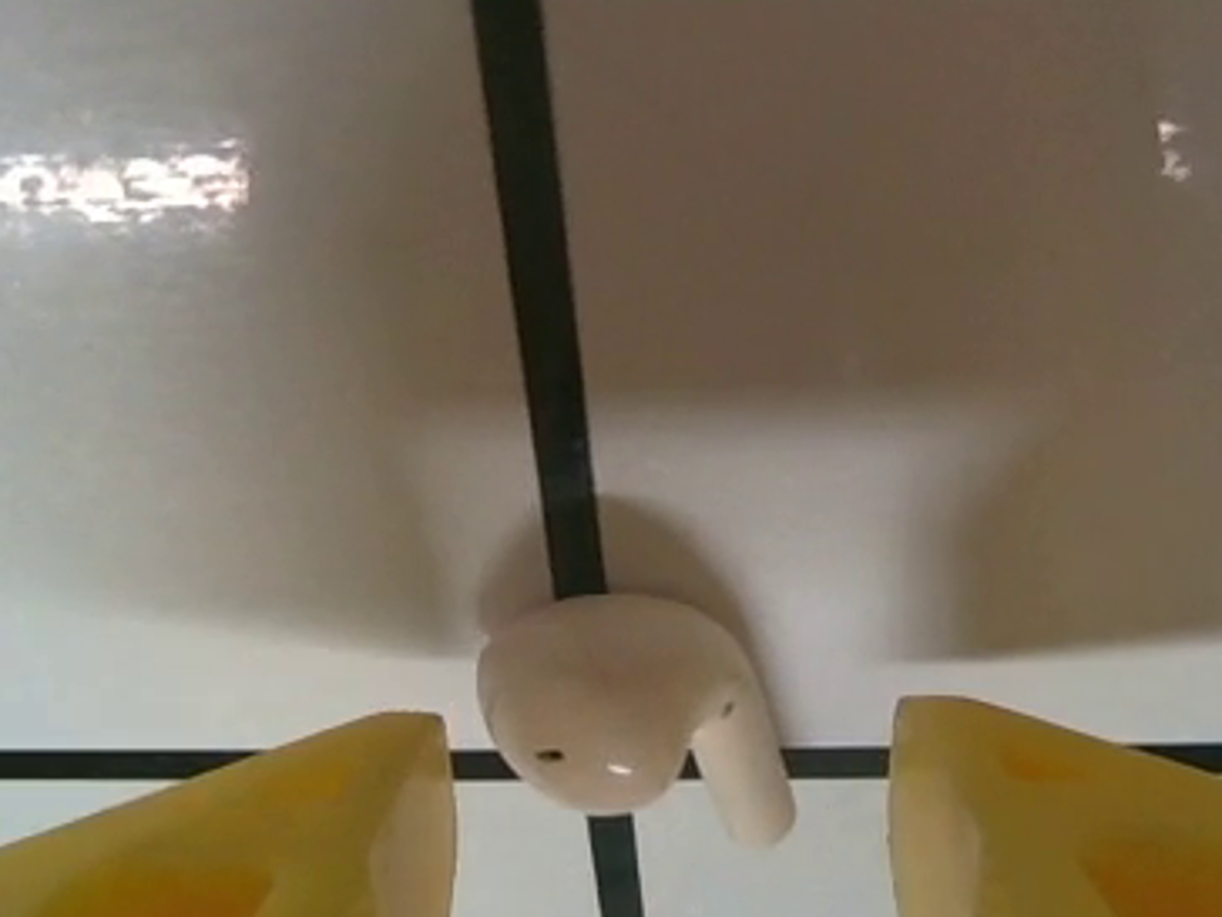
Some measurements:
From the image, the width of the earbud is estimated at 1.6 centimetres.
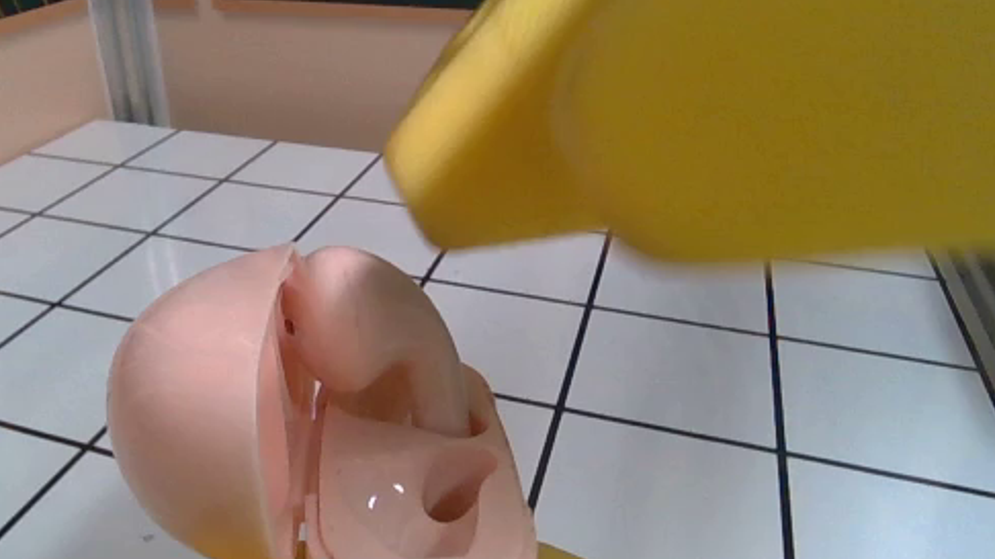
From the image, the width of the lid is estimated at 2.0 centimetres.
